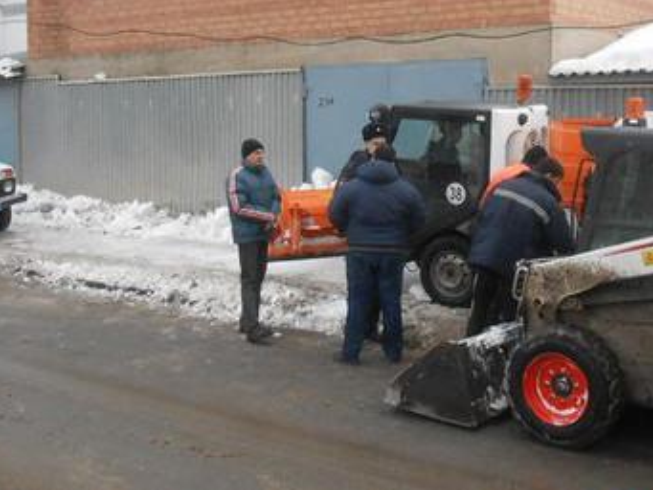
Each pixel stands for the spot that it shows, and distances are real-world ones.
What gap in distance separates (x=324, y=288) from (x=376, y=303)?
297cm

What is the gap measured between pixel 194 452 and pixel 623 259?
261 cm

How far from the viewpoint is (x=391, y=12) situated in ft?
49.1

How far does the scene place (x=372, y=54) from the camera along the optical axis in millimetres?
15189

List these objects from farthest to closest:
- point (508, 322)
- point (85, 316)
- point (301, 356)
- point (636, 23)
point (636, 23) → point (85, 316) → point (301, 356) → point (508, 322)

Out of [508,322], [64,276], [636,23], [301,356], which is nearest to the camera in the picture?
[508,322]

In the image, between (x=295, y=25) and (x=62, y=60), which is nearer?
(x=295, y=25)

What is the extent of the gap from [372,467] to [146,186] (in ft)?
42.7

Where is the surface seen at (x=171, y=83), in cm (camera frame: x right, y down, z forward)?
(-242, -253, 1803)

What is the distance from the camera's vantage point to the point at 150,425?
7.01m

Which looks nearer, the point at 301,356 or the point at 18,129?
the point at 301,356

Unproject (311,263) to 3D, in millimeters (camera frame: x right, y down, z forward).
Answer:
(-175, 211, 13274)

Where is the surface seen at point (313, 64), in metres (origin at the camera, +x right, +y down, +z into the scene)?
(-0.18, -2.52, 15.94)

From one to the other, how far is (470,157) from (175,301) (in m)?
3.30

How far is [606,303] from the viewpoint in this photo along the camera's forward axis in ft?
20.8

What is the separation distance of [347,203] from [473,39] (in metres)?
6.43

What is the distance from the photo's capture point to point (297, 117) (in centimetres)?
1609

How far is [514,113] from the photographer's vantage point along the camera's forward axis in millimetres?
10146

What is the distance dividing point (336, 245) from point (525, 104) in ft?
8.28

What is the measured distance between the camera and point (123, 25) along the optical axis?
1907 cm

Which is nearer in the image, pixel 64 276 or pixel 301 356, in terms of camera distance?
pixel 301 356

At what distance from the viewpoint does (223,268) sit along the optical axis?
13.0 m

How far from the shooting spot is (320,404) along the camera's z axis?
749cm
